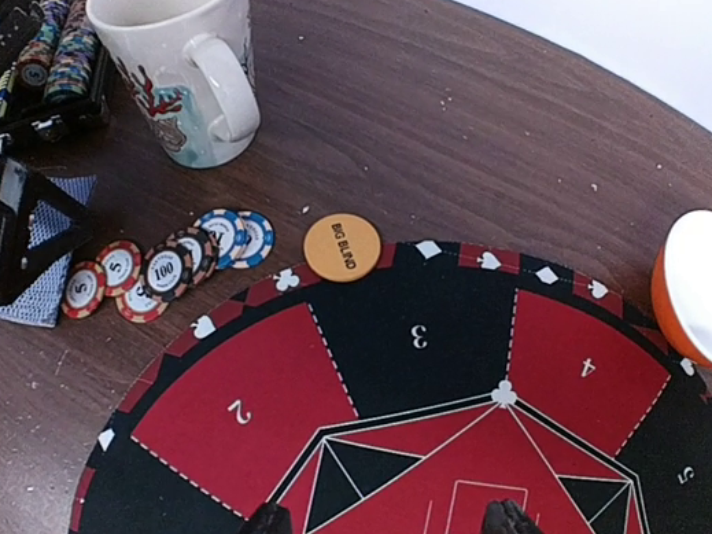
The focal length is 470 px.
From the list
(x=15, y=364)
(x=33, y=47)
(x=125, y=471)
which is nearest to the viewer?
(x=125, y=471)

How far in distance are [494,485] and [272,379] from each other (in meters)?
0.14

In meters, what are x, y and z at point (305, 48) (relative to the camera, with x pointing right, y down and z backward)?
(-0.046, -0.189, -0.374)

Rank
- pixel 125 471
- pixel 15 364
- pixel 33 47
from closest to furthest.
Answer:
pixel 125 471
pixel 15 364
pixel 33 47

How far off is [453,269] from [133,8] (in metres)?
0.27

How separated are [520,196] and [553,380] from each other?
5.32 inches

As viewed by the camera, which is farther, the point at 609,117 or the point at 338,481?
the point at 609,117

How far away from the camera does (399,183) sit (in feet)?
1.06

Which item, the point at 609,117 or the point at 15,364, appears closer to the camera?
the point at 15,364

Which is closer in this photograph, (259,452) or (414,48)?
(259,452)

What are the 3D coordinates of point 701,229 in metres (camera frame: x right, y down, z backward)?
(0.247, -0.028, -0.269)

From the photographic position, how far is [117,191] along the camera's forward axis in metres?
0.31

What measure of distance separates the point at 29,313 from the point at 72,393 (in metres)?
0.06

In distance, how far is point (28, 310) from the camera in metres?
0.26

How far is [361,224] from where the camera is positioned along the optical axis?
0.997 feet

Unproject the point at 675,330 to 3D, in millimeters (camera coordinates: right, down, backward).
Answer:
(201, 39, -243)

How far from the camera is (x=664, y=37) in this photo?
1.104ft

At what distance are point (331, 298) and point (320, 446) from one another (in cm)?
8.9

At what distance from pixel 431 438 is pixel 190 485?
5.64 inches

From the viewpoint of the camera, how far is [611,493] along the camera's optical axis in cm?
24.1

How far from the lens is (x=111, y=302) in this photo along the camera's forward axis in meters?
0.28

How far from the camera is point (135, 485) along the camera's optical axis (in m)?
0.23

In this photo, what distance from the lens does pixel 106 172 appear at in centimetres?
31.8
